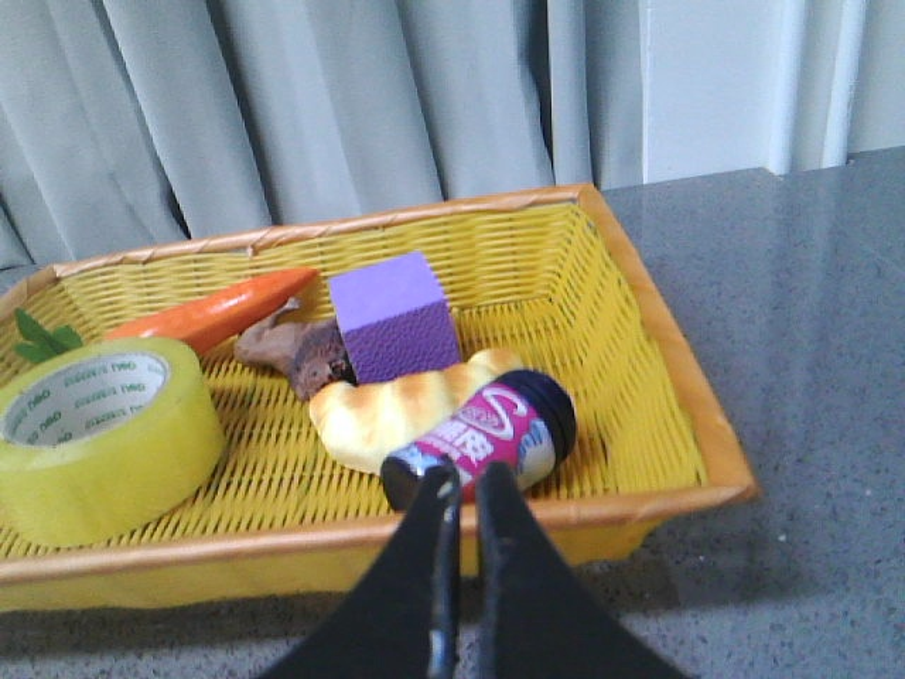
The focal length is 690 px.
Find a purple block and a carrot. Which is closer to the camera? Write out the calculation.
Purple block: pixel (393, 318), depth ≈ 36.4 cm
Carrot: pixel (202, 321), depth ≈ 44.0 cm
Comparison: 36.4 < 44.0
Answer: purple block
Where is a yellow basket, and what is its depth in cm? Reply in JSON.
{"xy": [545, 279], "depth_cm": 45.5}
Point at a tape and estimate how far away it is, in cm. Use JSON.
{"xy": [111, 434], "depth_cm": 32.6}
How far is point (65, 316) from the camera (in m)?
0.48
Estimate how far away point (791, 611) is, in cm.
26.0
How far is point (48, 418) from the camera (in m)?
0.38
